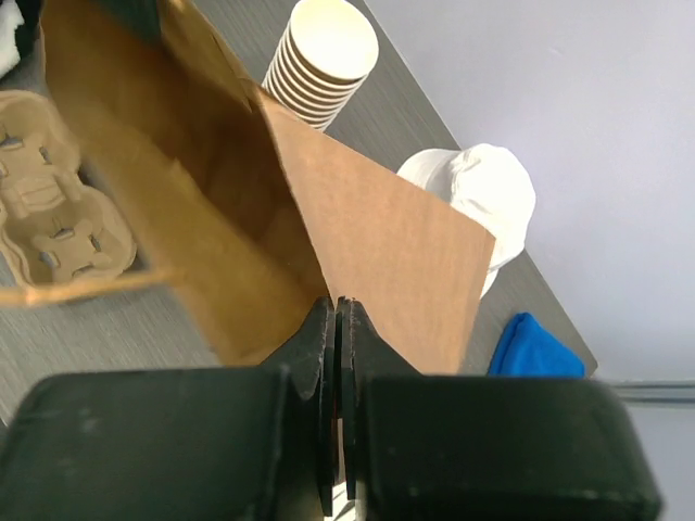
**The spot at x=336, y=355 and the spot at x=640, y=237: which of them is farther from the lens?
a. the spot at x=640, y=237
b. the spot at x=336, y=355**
a.

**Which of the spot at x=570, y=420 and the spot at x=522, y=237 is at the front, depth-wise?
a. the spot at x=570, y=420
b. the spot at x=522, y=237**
a.

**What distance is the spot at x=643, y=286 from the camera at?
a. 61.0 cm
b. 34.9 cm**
a.

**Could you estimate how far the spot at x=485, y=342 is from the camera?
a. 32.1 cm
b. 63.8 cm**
b.

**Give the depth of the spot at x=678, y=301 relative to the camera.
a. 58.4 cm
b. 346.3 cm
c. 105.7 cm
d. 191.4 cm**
a.

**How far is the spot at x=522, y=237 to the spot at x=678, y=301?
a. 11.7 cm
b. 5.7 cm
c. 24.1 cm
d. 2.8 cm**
c.

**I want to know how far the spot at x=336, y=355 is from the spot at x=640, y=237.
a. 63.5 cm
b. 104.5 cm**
a.

